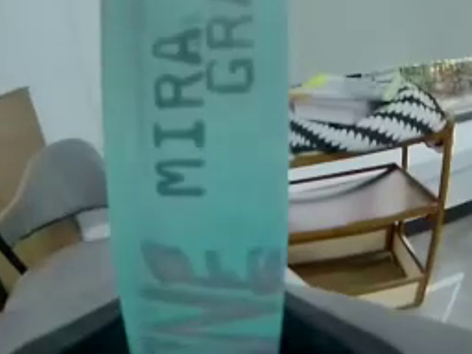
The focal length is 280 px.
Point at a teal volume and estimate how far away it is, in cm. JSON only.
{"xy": [192, 135], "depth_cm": 5.5}
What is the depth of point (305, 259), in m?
1.079
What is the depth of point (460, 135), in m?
1.092
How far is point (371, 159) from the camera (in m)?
0.997
